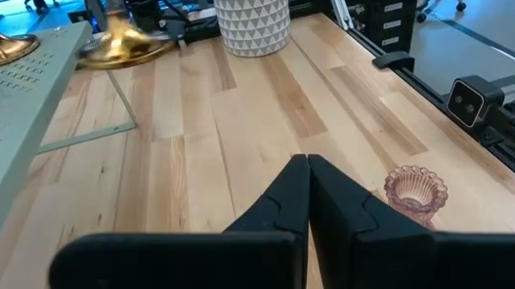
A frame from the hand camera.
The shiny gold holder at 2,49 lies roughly 35.0 centimetres from the fingertips.
